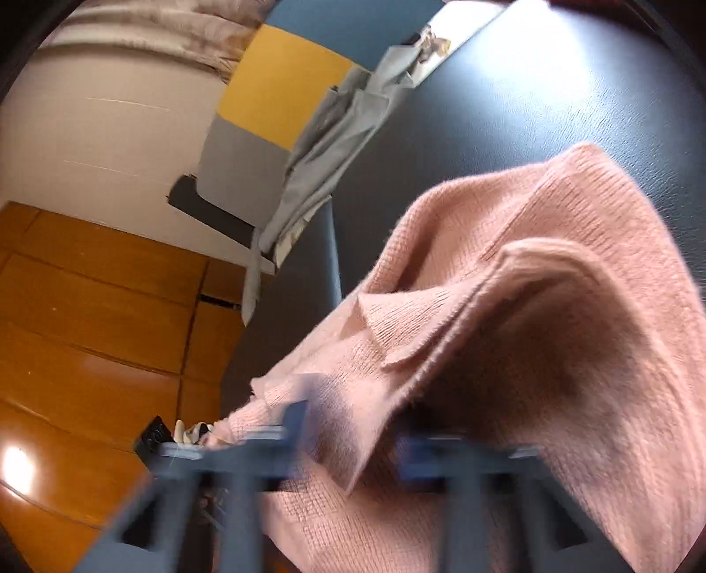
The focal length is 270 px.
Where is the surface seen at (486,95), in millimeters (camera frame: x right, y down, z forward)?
(119, -190, 163)

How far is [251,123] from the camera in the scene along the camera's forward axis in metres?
0.702

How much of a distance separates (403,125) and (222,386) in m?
0.946

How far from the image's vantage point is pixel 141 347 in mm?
909

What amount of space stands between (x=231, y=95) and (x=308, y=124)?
1.108ft

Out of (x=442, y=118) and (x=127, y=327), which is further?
(x=127, y=327)

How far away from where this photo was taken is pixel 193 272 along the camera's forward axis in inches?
49.97

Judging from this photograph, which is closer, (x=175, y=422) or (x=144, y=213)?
(x=175, y=422)

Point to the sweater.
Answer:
(529,331)

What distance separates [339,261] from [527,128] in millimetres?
241

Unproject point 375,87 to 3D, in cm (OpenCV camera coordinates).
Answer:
(5.6, -54.3, 49.9)

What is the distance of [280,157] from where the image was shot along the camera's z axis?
0.799 meters

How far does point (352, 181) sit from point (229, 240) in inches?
47.25

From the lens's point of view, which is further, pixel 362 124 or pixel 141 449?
pixel 362 124

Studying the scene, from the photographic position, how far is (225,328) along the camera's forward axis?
4.019ft

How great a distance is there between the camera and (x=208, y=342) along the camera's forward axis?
44.59 inches

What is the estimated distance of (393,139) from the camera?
0.282 meters

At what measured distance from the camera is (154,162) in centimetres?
85.1
